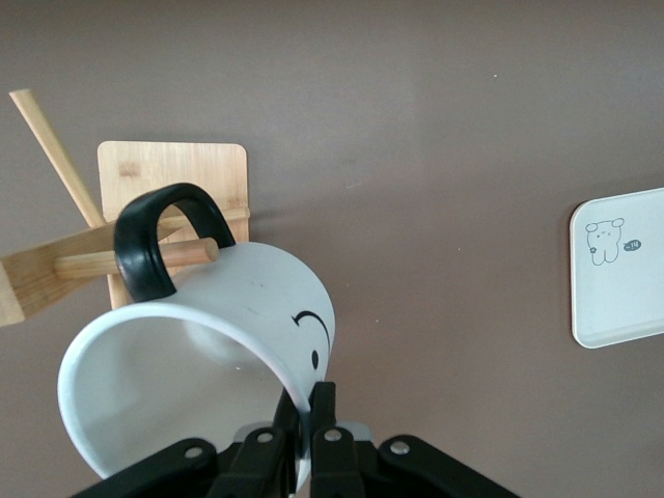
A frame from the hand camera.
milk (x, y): not in the image
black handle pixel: 155,229
